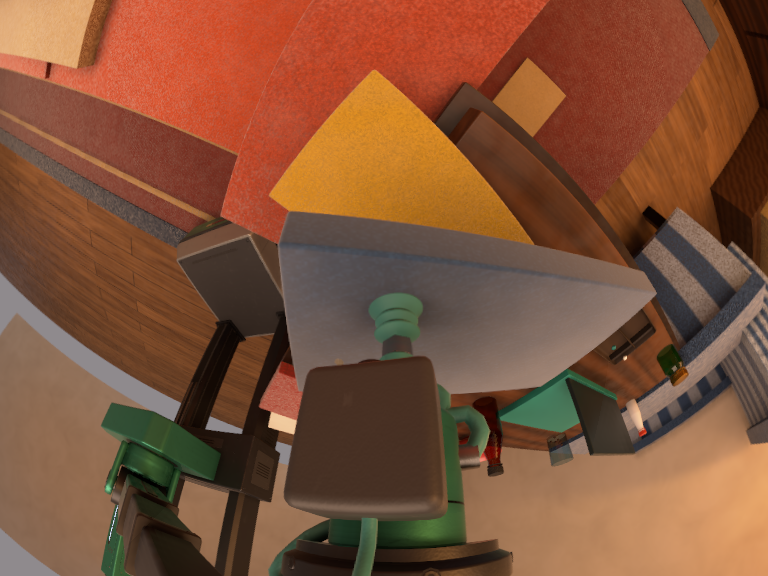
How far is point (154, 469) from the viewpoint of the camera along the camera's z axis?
1.497 feet

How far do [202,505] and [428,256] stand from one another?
438.9 centimetres

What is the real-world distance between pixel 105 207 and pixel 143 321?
957 mm

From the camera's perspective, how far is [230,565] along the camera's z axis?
0.419 metres

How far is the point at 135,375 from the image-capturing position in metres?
2.247

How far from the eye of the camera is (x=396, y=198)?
0.271 meters

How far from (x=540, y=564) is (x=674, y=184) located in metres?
2.727

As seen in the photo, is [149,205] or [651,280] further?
[149,205]

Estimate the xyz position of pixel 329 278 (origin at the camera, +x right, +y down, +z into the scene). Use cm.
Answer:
(-2.2, -0.4, 11.4)

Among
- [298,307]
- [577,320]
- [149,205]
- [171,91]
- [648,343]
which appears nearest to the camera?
[298,307]

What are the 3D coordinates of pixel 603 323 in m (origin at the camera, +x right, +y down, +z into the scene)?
(0.157, 0.025, 0.166)

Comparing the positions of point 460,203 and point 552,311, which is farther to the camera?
point 460,203

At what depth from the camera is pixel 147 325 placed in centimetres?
165.4

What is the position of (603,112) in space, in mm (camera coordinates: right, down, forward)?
(839, -671, 745)

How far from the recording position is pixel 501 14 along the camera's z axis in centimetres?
19.6

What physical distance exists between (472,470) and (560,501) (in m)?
1.091

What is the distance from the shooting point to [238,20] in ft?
1.075

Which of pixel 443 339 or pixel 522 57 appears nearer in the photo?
pixel 443 339

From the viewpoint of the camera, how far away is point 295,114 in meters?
0.283

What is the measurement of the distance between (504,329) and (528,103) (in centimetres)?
99.7

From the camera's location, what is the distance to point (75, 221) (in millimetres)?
1073

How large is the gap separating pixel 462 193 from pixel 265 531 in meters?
4.456

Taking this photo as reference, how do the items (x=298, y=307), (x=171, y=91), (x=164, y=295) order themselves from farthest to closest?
(x=164, y=295) → (x=171, y=91) → (x=298, y=307)
